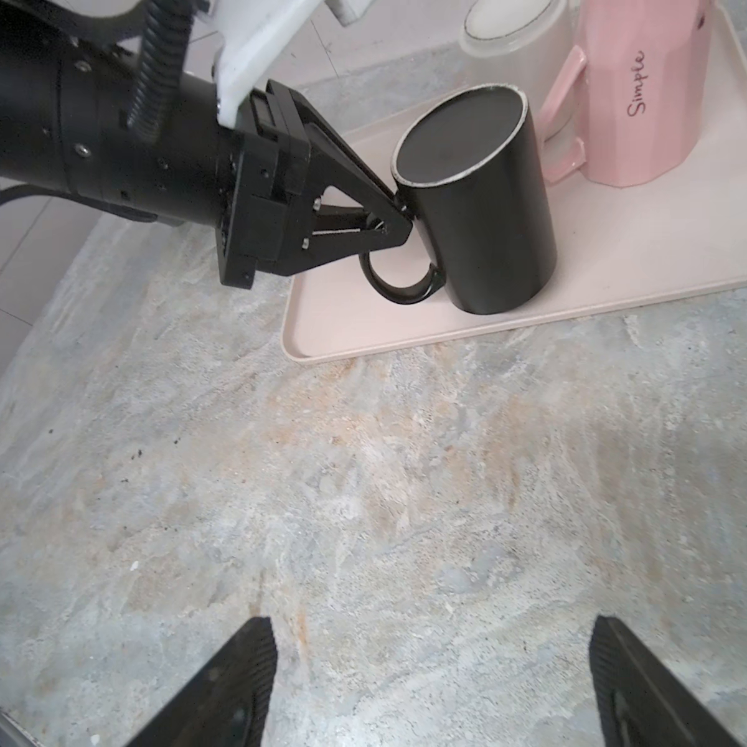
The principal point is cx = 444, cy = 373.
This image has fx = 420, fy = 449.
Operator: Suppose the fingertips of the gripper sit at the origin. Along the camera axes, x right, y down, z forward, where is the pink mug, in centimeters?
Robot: (12.2, -23.7, 15.8)
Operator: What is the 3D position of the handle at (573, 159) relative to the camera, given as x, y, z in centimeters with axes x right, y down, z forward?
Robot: (11.0, -17.1, 32.4)
